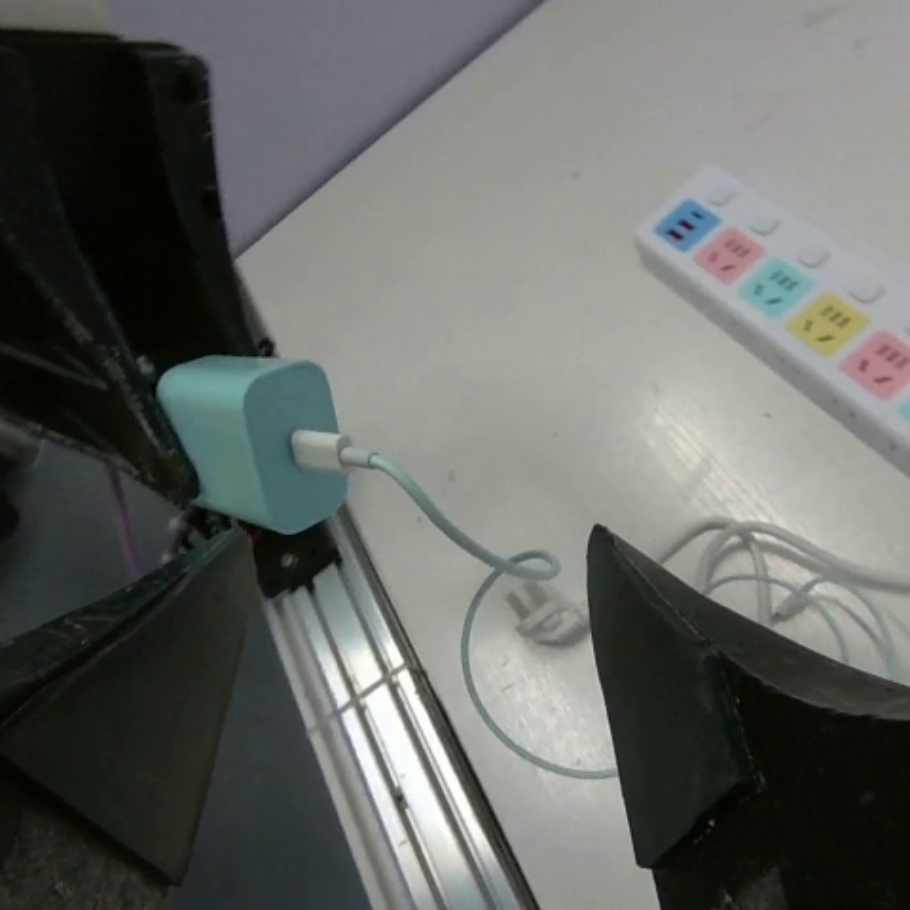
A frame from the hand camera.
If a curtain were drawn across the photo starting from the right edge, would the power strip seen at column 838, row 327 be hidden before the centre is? yes
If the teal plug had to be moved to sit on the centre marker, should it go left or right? right
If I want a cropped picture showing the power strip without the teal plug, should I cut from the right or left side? left
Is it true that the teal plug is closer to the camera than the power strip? yes
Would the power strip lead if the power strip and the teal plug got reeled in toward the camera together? no
